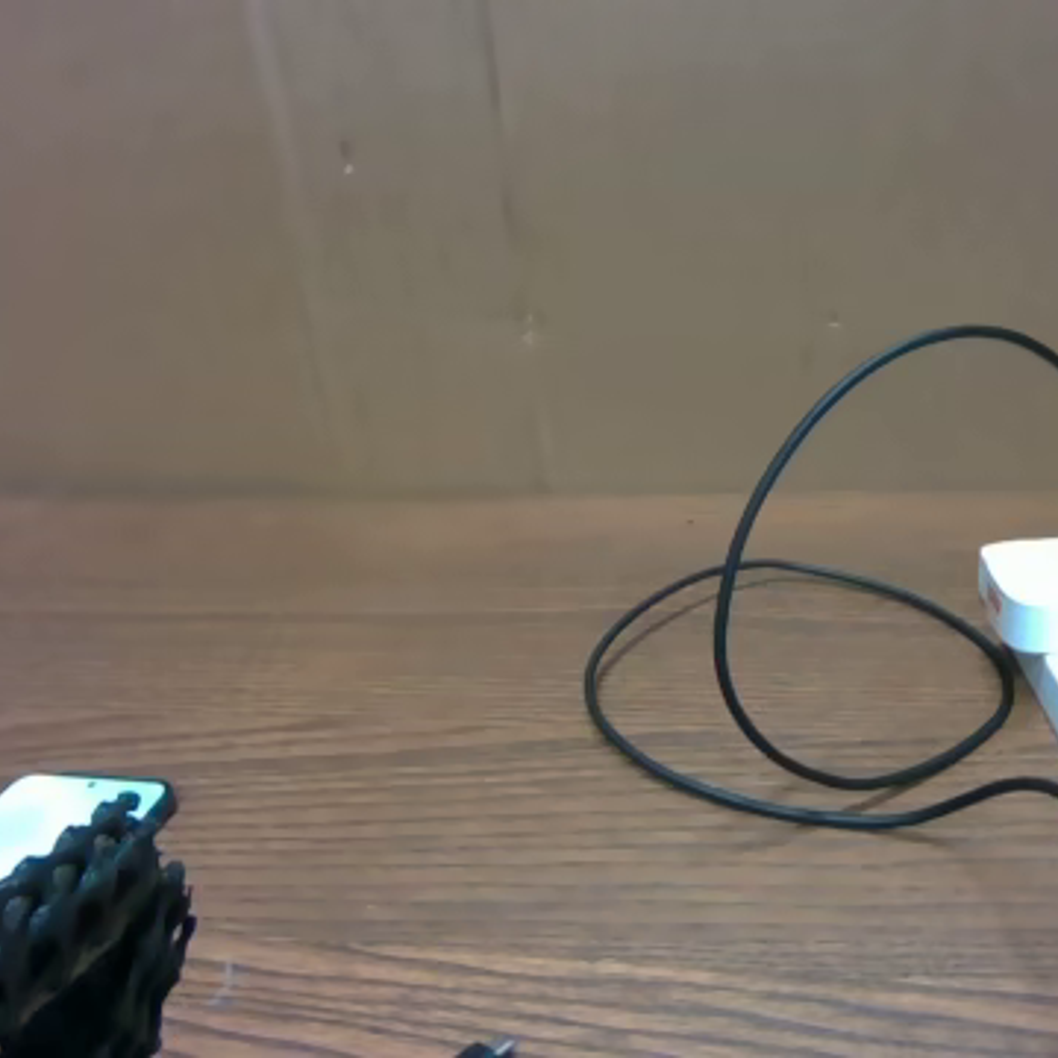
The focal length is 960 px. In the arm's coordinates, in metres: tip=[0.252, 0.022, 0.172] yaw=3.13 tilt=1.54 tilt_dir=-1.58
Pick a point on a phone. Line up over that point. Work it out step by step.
Phone: pixel (48, 803)
Where the gripper would land: below the picture
Gap right in the picture ≈ -0.261 m
Gap up in the picture ≈ 0.219 m
Picture right, in the arm's axes = (cos(yaw), sin(yaw)) = (cos(3.13), sin(3.13)) = (-1.000, 0.012)
Picture up, in the arm's axes = (-sin(yaw), cos(yaw)) = (-0.012, -1.000)
Move = gap right × picture right + gap up × picture up = -0.261 × (-1.000, 0.012) + 0.219 × (-0.012, -1.000) = (0.258, -0.222) m
Target = tip + move = (0.252, 0.022) + (0.258, -0.222) = (0.510, -0.200) m
Length of the move = √(0.258² + (-0.222)²) = 0.340 m
Lined up to begin with (within 0.02 m)? 0.340 ≥ 0.02, so no
